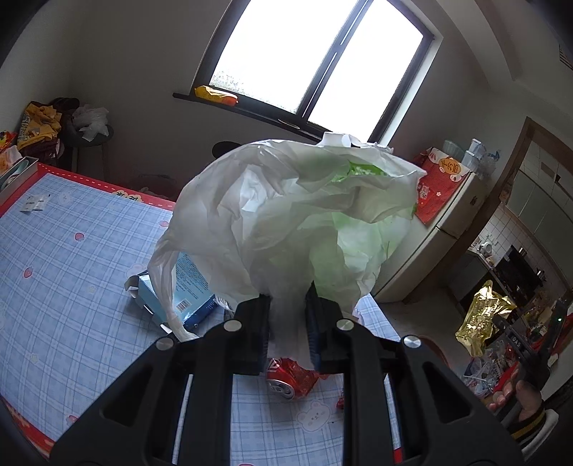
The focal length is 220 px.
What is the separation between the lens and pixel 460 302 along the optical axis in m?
2.416

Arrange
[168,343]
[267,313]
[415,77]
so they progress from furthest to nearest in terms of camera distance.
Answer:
1. [415,77]
2. [267,313]
3. [168,343]

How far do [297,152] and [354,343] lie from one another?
8.5 cm

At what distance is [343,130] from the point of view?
1.523 m

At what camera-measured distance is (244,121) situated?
1.140 metres

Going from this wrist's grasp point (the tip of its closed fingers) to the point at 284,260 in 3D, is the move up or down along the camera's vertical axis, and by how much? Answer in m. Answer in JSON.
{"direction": "up", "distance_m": 0.022}

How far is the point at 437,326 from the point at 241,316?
106.85 inches

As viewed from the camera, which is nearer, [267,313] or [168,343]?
[168,343]

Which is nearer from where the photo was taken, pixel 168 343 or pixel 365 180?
pixel 168 343

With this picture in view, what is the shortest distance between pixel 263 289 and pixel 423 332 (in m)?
2.345

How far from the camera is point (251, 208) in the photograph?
0.097m

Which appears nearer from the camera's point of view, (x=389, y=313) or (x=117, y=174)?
(x=117, y=174)

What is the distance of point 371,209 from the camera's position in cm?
10.1

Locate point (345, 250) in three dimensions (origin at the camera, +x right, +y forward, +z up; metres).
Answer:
(0.028, 0.102, -0.009)

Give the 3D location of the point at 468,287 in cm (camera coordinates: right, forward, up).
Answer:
(267.9, 234.8, -84.4)

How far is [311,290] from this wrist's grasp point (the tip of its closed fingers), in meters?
0.037

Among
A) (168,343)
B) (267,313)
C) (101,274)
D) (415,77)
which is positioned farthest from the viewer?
(415,77)

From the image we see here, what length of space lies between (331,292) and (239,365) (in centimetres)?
5.6

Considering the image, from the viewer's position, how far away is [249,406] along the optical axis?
0.255 m

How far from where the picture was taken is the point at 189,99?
94.1 centimetres

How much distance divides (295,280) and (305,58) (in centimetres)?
149.1

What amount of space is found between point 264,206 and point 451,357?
266.0 centimetres

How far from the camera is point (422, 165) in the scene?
152.2 centimetres

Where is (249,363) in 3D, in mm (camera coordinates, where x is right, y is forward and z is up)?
(-13, 63, -44)

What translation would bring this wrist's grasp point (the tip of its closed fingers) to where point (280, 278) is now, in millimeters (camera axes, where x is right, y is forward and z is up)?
(-3, -34, 13)

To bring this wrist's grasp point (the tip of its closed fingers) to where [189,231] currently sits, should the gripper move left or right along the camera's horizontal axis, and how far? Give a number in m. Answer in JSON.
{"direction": "left", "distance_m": 0.049}

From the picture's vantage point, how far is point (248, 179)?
100 mm
